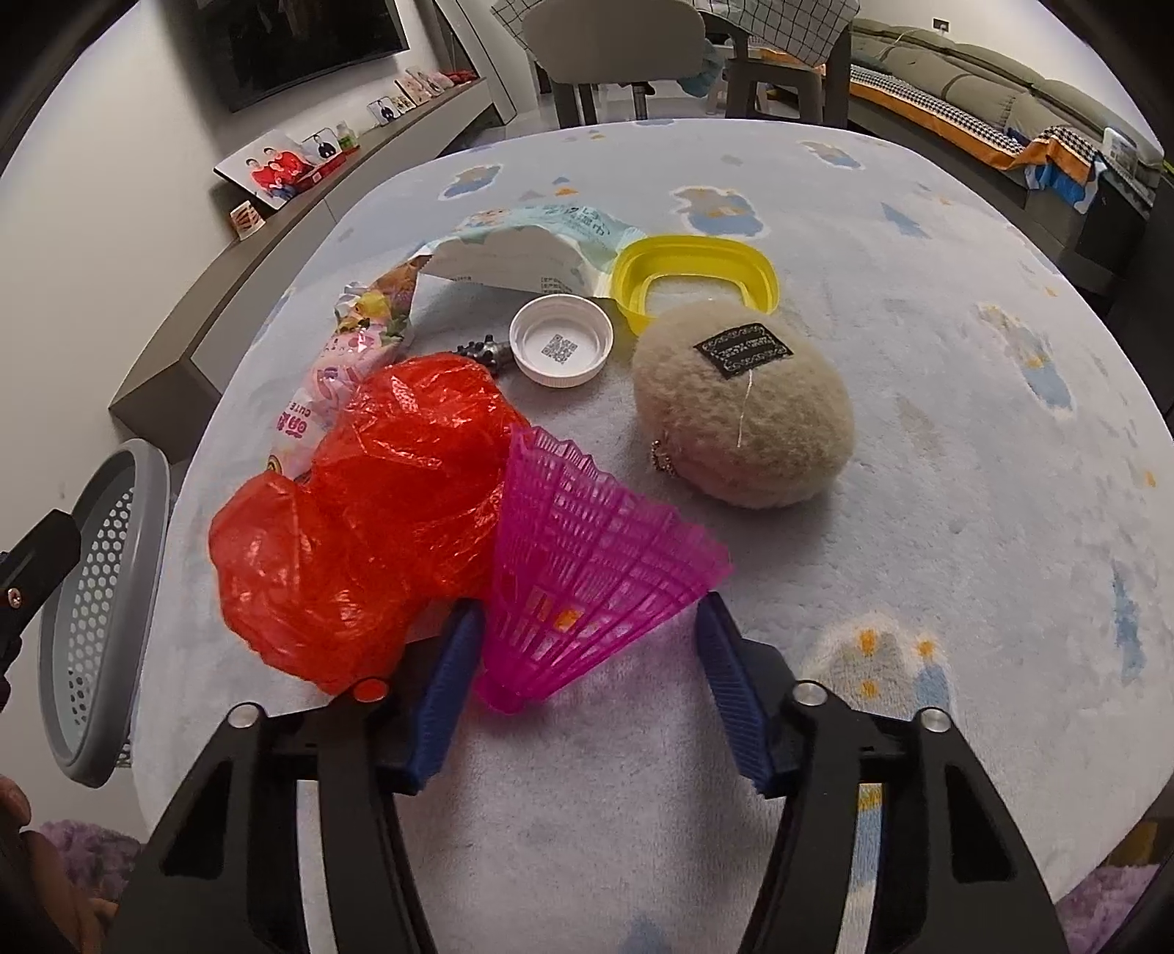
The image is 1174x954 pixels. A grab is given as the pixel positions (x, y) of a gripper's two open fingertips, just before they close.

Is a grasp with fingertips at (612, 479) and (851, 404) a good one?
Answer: Yes

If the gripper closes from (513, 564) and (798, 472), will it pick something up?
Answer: No

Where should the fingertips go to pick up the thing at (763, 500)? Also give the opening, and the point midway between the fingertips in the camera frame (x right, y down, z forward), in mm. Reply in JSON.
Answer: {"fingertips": [[622, 370], [859, 484]], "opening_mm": 90, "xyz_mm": [48, -26, 139]}

